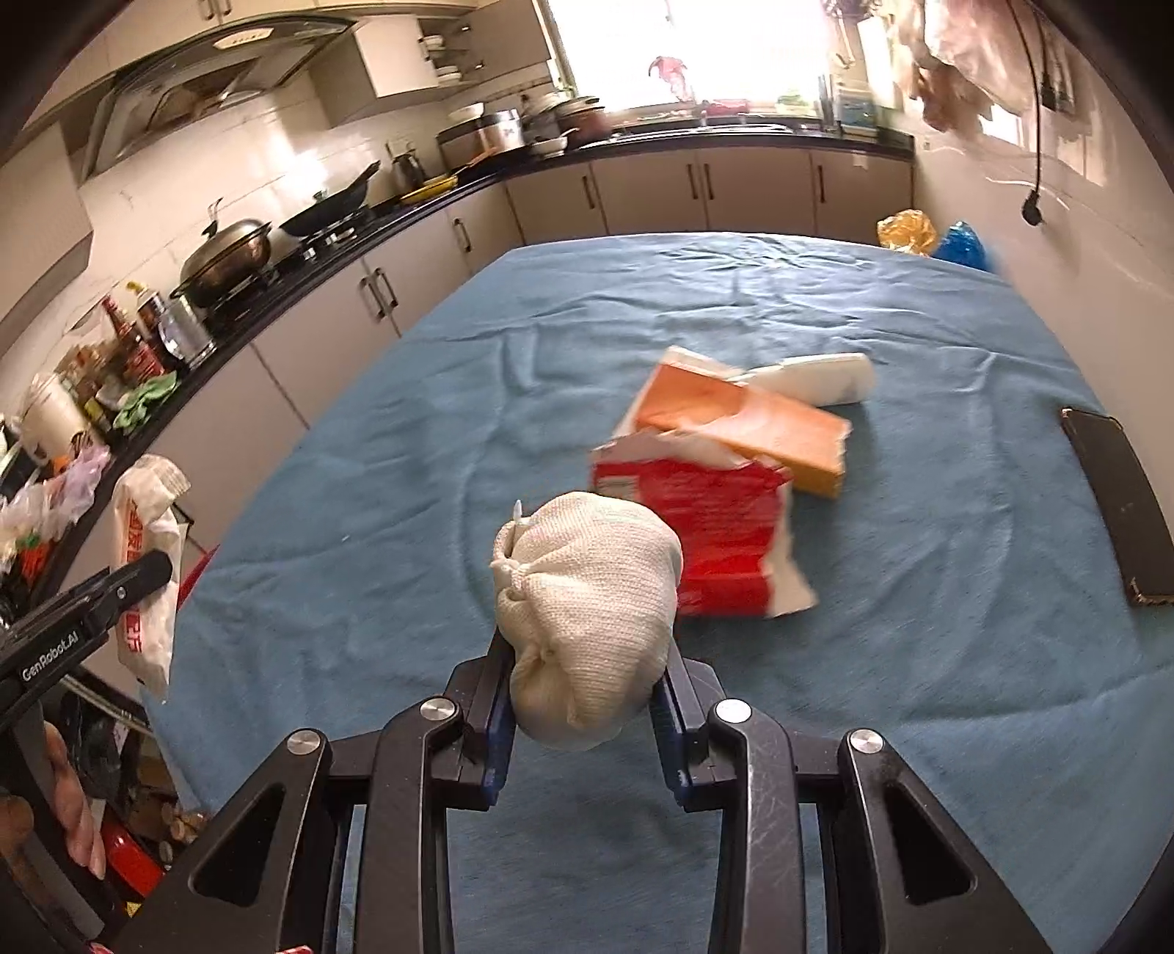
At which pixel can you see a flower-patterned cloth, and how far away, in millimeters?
flower-patterned cloth not found
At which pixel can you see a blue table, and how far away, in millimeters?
(734, 309), 331 millimetres
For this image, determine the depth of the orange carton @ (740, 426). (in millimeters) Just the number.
193
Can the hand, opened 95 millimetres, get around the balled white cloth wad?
yes
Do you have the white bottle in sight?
yes
